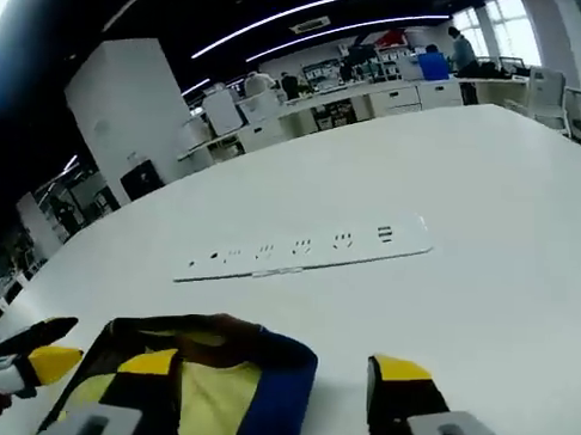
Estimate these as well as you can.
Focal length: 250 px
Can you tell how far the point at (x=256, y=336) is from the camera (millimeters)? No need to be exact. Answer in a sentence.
Seen from the camera, the point at (x=256, y=336) lies at a depth of 129 millimetres.
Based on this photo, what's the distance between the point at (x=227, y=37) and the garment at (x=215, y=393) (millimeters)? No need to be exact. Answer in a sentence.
The straight-line distance between the point at (x=227, y=37) and the garment at (x=215, y=393) is 5235 millimetres.
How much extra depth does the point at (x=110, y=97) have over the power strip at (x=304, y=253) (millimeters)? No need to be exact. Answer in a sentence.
Relative to the power strip at (x=304, y=253), the point at (x=110, y=97) is further back by 1740 millimetres.
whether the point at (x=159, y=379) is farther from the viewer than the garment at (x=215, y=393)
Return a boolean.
False
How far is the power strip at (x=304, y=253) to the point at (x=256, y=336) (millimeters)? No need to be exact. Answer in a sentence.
The direct distance between the power strip at (x=304, y=253) and the point at (x=256, y=336) works out to 133 millimetres.
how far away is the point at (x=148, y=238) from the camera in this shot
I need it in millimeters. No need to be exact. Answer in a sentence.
The estimated depth of the point at (x=148, y=238) from the camera is 485 millimetres.
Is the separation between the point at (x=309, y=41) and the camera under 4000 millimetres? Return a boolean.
False
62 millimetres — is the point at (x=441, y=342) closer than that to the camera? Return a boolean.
False
